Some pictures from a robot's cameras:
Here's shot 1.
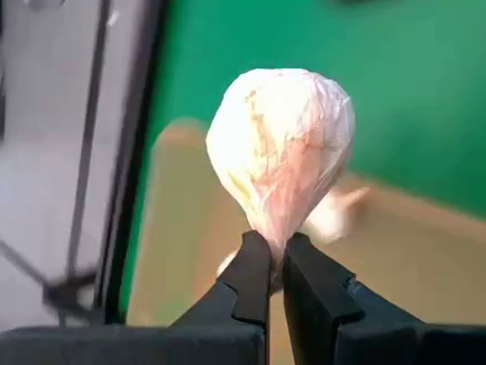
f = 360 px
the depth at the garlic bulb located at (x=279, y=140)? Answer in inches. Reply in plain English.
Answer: It's 3.9 inches away.
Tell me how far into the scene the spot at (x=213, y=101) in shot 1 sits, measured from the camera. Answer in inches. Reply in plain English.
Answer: 12.4 inches from the camera.
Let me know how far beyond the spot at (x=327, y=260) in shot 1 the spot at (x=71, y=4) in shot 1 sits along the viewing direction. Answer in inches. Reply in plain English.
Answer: I'd say 61.9 inches.
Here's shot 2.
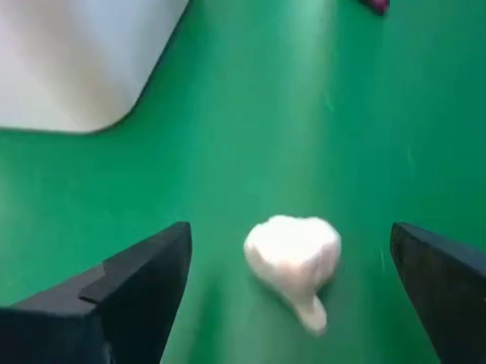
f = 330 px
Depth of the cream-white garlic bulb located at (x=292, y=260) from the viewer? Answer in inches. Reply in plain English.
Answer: The depth is 3.9 inches.
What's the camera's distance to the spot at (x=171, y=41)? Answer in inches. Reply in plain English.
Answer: 9.2 inches from the camera.
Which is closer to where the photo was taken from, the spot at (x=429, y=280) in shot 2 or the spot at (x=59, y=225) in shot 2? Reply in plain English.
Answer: The spot at (x=429, y=280) in shot 2 sits closer.
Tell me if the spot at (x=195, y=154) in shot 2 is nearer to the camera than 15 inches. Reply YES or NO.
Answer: YES
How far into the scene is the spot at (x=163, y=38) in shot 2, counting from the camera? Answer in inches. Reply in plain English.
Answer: Maybe 8.6 inches.
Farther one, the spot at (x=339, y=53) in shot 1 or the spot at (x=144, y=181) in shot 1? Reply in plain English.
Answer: I think the spot at (x=144, y=181) in shot 1.
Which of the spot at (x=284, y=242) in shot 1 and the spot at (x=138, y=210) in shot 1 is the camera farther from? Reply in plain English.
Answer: My answer is the spot at (x=138, y=210) in shot 1.
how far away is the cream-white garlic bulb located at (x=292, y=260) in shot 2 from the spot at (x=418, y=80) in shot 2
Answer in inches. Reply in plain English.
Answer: They're about 5.6 inches apart.
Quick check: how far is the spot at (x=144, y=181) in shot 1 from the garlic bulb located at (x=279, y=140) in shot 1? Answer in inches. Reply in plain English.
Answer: The distance is about 11.3 inches.
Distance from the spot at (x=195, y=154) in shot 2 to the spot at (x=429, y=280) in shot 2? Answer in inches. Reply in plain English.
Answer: About 4.6 inches.
